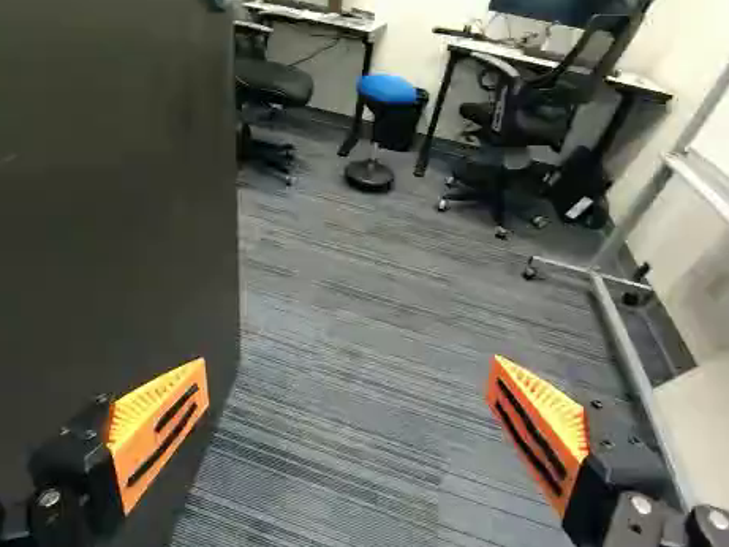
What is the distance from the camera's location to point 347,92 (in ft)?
9.496

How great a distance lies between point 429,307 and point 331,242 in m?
0.563

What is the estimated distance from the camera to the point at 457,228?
211.6 centimetres

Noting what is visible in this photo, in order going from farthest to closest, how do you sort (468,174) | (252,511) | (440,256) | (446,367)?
(468,174) > (440,256) > (446,367) > (252,511)

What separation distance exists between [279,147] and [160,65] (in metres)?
2.013

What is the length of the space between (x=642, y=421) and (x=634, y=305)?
70.3 cm

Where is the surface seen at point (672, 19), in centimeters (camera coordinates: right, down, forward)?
(178.4, -147.4, 228.8)

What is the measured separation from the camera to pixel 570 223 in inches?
95.97

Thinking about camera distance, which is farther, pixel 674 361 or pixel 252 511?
pixel 674 361

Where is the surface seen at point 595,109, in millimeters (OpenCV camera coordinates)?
(1500, -1071, 2575)

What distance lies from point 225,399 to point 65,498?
104.0cm

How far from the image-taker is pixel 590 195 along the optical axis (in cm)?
232.8

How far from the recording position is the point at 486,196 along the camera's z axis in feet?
8.018

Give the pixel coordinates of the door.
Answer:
(24, 203)

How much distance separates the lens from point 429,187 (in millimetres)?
2476

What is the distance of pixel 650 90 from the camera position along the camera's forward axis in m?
2.082

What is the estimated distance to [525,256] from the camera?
2019 millimetres

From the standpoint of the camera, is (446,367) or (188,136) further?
(446,367)

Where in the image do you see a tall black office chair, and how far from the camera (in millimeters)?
(593,45), 1680 millimeters

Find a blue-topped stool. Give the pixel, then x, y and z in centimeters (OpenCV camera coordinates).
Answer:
[388,89], at (11.2, -92.1, 190.5)
